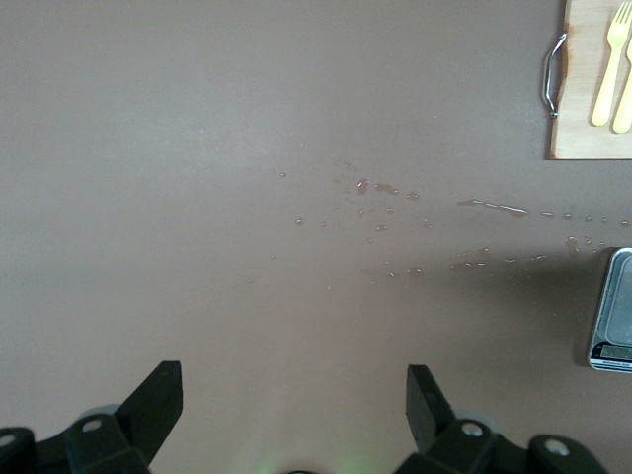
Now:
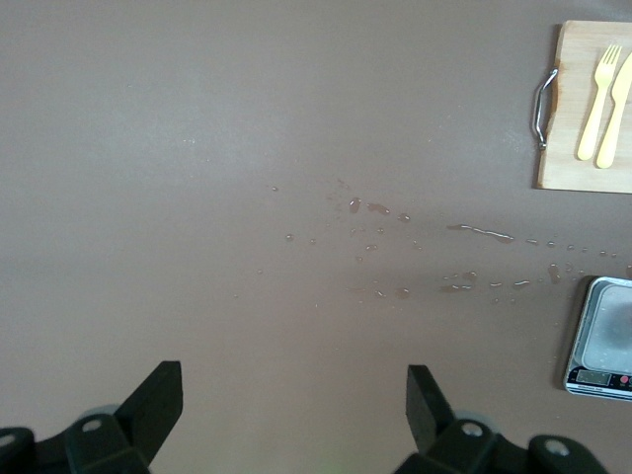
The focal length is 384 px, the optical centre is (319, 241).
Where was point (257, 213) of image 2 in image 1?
[267, 199]
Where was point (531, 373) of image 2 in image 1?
[553, 350]
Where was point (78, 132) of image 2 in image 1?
[94, 130]
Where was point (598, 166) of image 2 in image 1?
[615, 131]
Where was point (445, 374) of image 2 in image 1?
[463, 353]
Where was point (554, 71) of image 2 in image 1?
[563, 35]
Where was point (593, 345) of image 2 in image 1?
[617, 318]
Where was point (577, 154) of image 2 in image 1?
[591, 121]
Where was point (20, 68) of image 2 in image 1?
[39, 73]
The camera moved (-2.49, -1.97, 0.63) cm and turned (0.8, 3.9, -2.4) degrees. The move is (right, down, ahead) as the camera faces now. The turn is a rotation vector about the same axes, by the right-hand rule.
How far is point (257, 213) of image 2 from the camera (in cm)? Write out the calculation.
Same point in image 1: (267, 199)
Lens distortion: small
With the camera's turn undone = (267, 199) rotated by (-0.8, -3.9, 2.4) degrees = (242, 201)
Parallax in x = 242 − 257 = -15 px
Pixels from centre = 242 − 319 = -77 px
Depth = (focal length × move right − pixels from centre × move ahead) / parallax = (384 × (-2.49) − (-77) × 0.63) / (-15) = (-956.16 − (-48.51)) / (-15) = -907.65 / (-15) = 60.5 cm
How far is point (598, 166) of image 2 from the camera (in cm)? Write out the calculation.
Same point in image 1: (615, 131)
Lens distortion: small
With the camera's turn undone = (615, 131) rotated by (-0.8, -3.9, 2.4) degrees = (578, 153)
Parallax in x = 578 − 598 = -20 px
Pixels from centre = 578 − 319 = 259 px
Depth = (focal length × move right − pixels from centre × move ahead) / parallax = (384 × (-2.49) − 259 × 0.63) / (-20) = (-956.16 − 163.17) / (-20) = -1119.33 / (-20) = 56.0 cm
